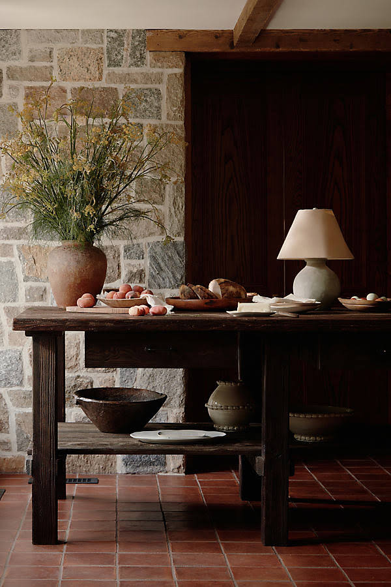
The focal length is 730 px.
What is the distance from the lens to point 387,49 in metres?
4.18

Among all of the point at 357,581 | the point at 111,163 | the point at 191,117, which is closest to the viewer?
the point at 357,581

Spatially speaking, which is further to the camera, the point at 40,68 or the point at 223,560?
the point at 40,68

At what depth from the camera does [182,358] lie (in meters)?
2.93

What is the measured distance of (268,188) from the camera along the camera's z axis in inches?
179

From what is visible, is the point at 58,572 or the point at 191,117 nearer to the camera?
the point at 58,572

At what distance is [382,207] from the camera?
4.60m

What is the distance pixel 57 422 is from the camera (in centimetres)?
289

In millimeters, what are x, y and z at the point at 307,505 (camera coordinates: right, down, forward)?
(532, 1009, 3482)

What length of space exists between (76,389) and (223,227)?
4.41ft

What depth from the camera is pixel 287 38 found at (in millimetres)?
4145

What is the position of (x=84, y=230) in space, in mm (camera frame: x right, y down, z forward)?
(-517, -293, 3408)

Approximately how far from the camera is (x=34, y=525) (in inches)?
115

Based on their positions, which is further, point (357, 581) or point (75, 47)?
point (75, 47)

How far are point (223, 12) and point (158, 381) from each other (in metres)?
2.02

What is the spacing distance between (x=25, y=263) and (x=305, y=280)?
5.54 ft

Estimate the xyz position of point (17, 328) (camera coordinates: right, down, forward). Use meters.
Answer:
(-0.68, 0.13, 2.79)

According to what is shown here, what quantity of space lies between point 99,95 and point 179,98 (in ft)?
1.48

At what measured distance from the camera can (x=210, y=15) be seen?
12.8 ft

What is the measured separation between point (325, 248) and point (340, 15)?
1.47 m

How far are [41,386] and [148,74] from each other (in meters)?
2.06

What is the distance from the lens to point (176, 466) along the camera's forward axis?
415 cm

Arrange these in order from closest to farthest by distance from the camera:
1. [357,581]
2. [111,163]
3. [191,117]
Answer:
[357,581] → [111,163] → [191,117]
